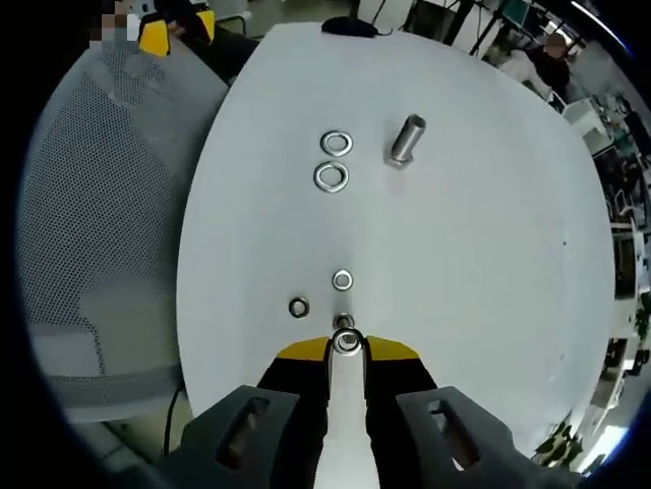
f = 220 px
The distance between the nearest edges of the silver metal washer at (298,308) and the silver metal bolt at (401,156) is 16.6 cm.
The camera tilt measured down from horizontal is 80 degrees.
